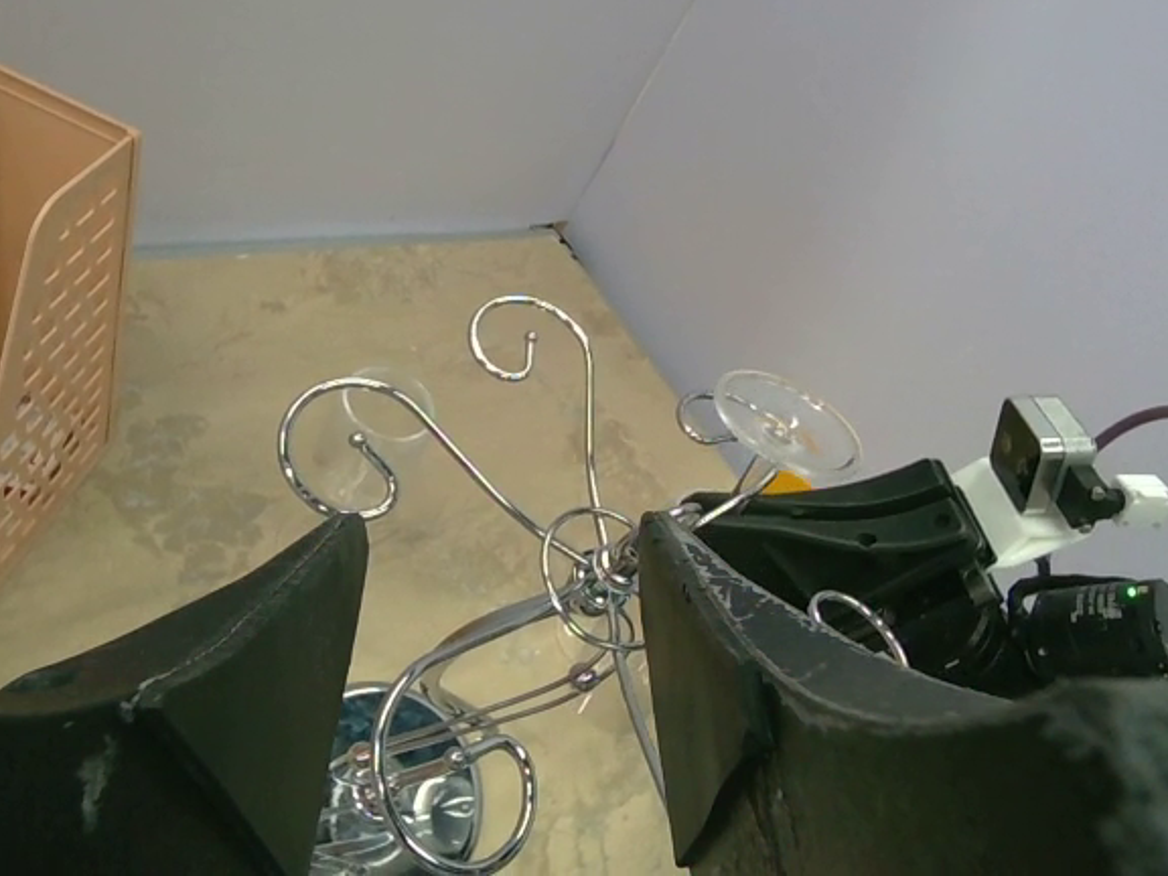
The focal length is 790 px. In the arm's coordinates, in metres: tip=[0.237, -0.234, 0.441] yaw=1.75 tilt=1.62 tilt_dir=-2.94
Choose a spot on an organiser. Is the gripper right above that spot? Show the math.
Organiser: pixel (11, 177)
Where the gripper would land: below the picture
Gap right in the picture ≈ -0.217 m
Gap up in the picture ≈ 0.299 m
Picture right, in the arm's axes = (cos(yaw), sin(yaw)) = (cos(1.75), sin(1.75)) = (-0.178, 0.984)
Picture up, in the arm's axes = (-sin(yaw), cos(yaw)) = (-0.984, -0.178)
Move = gap right * picture right + gap up * picture up = -0.217 * (-0.178, 0.984) + 0.299 * (-0.984, -0.178) = (-0.256, -0.267) m
Goal = tip + move = (0.237, -0.234) + (-0.256, -0.267) = (-0.019, -0.501) m
Length of the move = sqrt((-0.256)^2 + (-0.267)^2) = 0.370 m
Lined up (within 0.02 m)? 0.370 >= 0.02, so no
